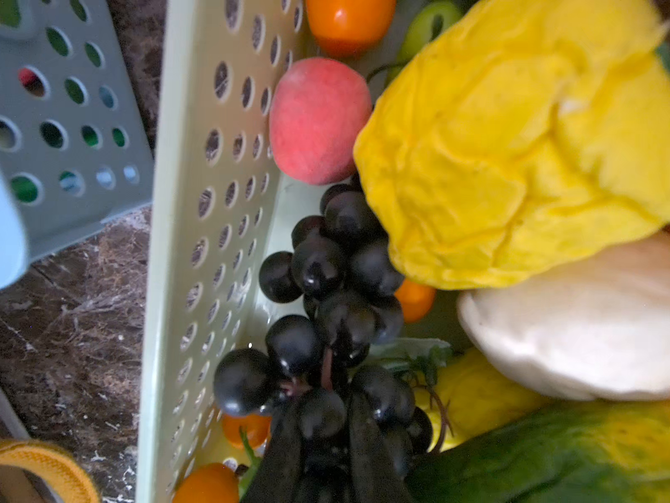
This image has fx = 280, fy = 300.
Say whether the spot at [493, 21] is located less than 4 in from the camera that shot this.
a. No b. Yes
b
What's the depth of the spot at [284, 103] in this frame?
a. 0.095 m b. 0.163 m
a
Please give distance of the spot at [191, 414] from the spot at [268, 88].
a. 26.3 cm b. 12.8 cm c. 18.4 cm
b
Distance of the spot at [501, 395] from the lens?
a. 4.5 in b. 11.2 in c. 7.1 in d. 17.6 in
a
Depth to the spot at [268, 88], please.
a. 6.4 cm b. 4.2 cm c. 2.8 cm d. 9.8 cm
d
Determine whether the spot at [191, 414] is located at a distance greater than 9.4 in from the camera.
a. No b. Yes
a
